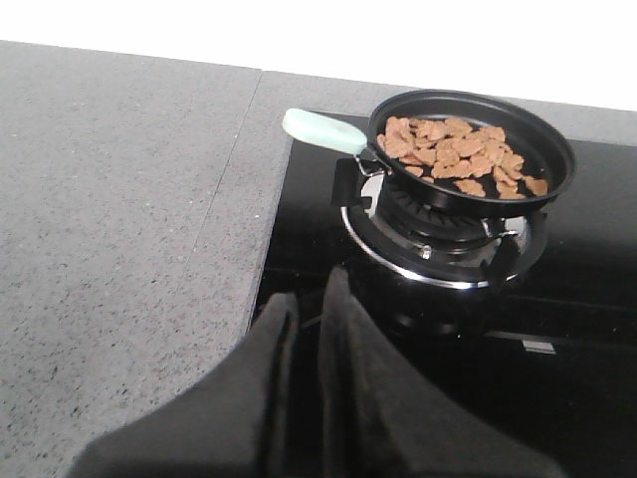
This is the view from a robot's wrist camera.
sensor-to-spot at <227, 67> distance: 66.2 cm
the spot at <227, 67> to the spot at <523, 119> dist: 39.7 cm
distance camera to the spot at <85, 172>: 46.7 cm
